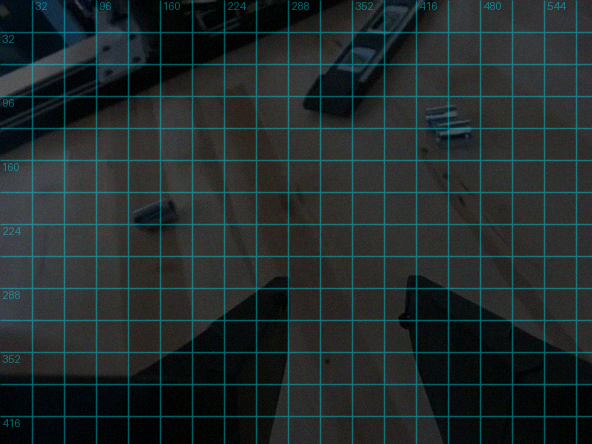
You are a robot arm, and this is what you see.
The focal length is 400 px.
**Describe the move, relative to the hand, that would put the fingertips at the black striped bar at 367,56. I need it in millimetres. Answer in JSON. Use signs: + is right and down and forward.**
{"right_mm": 29, "down_mm": -74, "forward_mm": 253}

